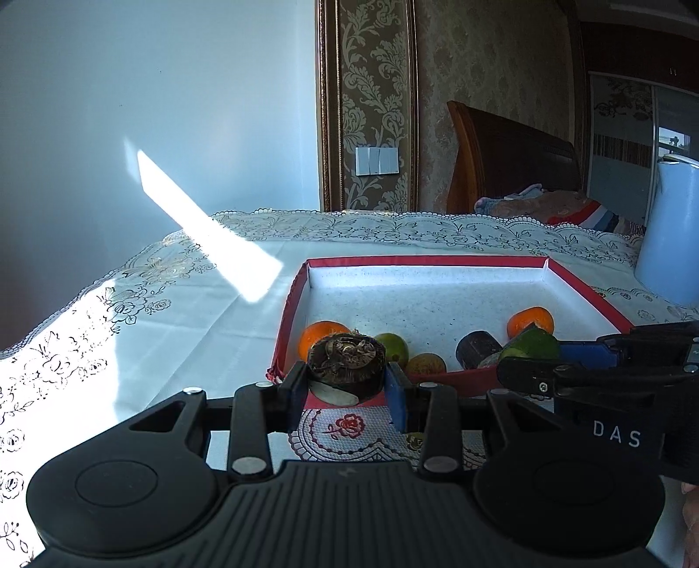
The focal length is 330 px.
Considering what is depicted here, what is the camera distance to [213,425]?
3.54 inches

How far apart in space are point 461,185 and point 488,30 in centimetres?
92.1

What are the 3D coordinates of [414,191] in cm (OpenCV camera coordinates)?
(24.7, -35.7, 112.3)

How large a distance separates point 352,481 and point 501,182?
152.4 cm

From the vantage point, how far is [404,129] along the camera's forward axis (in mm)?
1002

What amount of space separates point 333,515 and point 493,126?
1606 millimetres

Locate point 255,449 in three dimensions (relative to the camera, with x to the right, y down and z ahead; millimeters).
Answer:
(-21, 37, 67)

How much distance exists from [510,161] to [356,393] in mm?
1595

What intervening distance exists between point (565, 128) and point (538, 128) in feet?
2.113

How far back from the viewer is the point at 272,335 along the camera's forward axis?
0.290m

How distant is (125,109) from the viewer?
1.908 feet

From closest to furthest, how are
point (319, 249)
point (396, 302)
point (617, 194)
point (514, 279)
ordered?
point (396, 302) < point (514, 279) < point (319, 249) < point (617, 194)

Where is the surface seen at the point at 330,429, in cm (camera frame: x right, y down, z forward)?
(-0.9, 8.8, 19.4)

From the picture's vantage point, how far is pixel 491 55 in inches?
47.18

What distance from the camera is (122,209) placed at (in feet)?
2.229

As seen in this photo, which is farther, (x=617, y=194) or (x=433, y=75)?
(x=617, y=194)

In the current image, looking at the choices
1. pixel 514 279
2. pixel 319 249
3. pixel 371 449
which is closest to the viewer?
pixel 371 449

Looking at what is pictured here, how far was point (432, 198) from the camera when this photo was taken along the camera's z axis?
1.253 m

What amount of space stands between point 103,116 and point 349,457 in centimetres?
88.6

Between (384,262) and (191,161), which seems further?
(191,161)

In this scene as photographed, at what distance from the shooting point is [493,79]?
4.143 ft

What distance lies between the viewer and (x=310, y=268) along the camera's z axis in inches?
14.04
